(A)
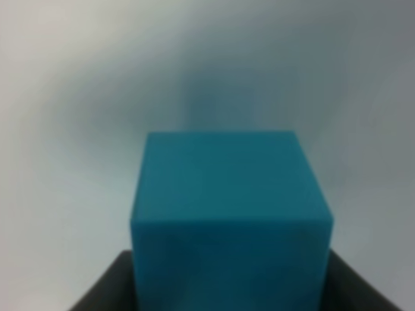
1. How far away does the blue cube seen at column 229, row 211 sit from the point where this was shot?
About 9.9 cm.
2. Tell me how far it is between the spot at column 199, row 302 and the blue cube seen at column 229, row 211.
About 2.4 cm.
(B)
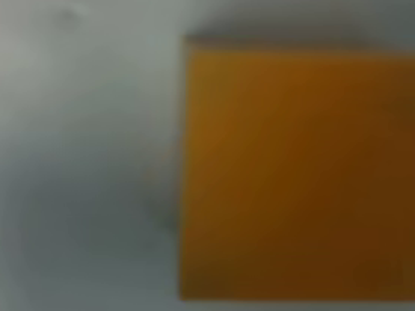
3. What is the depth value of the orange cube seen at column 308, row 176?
About 14.2 cm.
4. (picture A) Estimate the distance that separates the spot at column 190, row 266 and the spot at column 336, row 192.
About 6.8 cm.
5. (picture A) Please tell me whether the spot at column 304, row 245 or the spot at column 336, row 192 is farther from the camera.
The spot at column 336, row 192.
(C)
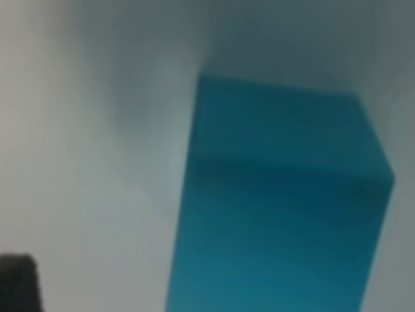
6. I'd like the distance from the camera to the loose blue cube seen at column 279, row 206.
About 13.0 cm.
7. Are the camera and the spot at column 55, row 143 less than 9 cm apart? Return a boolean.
False
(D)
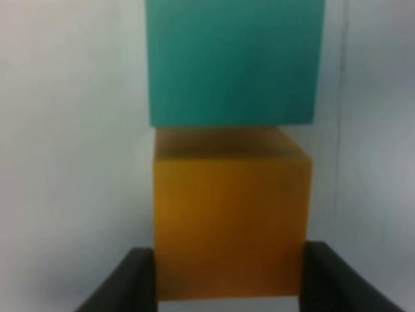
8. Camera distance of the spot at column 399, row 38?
About 13.9 cm.
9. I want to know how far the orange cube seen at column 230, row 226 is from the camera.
About 10.7 cm.
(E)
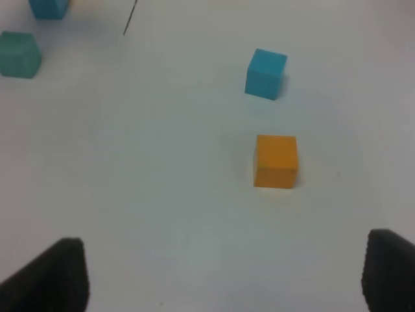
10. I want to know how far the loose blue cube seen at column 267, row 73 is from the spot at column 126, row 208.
About 22.4 cm.
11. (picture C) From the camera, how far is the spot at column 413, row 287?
About 18.8 cm.
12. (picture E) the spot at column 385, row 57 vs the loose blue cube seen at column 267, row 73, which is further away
The spot at column 385, row 57.
